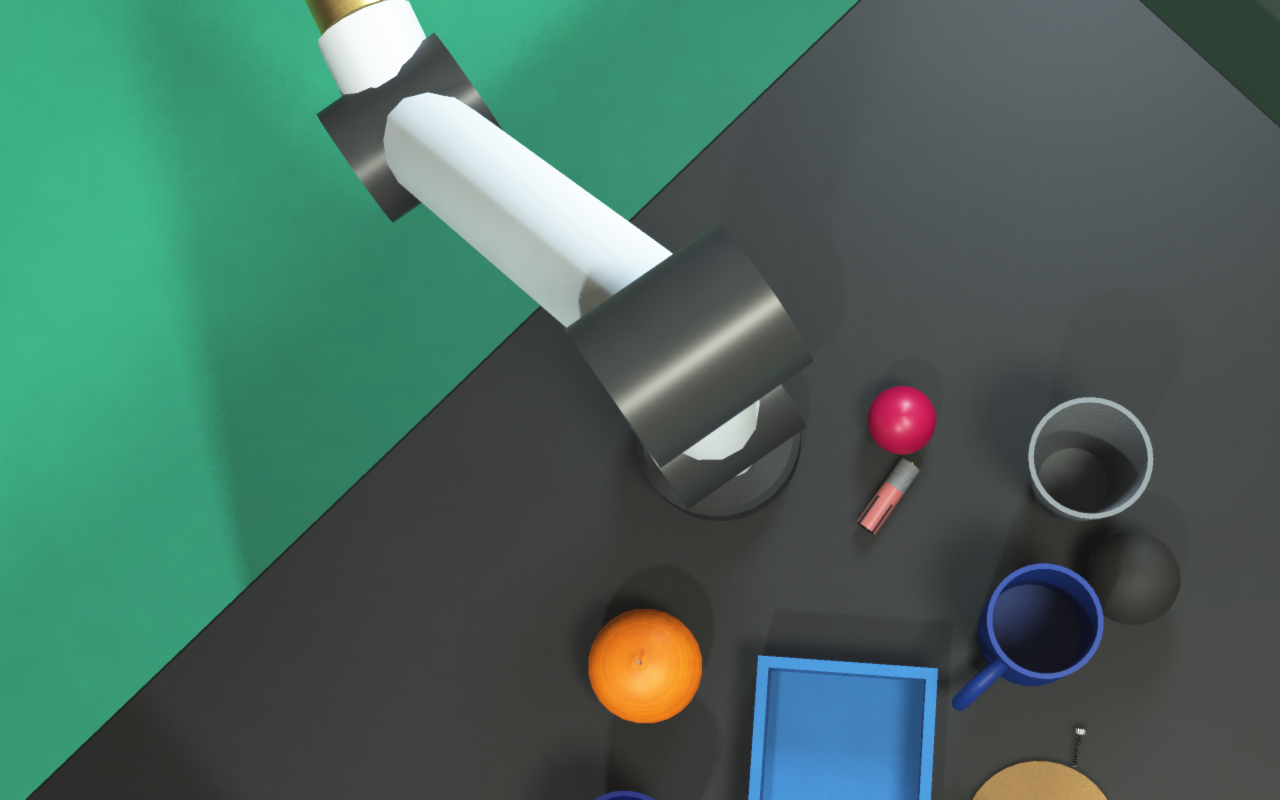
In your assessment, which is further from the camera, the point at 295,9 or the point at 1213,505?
the point at 295,9

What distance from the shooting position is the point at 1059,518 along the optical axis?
1317mm

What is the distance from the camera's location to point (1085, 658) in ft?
3.988

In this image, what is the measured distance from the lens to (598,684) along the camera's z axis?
130.0 cm

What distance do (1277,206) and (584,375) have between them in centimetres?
45.4

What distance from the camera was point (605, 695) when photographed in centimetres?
129.8

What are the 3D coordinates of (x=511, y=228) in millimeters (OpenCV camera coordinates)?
(-65, -87, 1084)

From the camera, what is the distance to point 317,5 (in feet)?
4.152

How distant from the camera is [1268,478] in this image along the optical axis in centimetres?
133.0

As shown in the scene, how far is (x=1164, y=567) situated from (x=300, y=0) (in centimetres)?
141.7

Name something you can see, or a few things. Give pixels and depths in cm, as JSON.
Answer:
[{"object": "cup", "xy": [1089, 460], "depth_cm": 133.9}, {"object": "battery", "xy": [888, 496], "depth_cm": 133.8}]

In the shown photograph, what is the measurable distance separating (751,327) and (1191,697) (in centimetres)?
51.5

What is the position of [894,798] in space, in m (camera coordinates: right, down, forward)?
(0.157, 0.245, 1.318)

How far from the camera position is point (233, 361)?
232.4 cm

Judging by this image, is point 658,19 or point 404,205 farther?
point 658,19

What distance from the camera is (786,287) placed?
4.535 ft

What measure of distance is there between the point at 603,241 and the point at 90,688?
1429mm

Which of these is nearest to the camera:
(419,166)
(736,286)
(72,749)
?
(736,286)
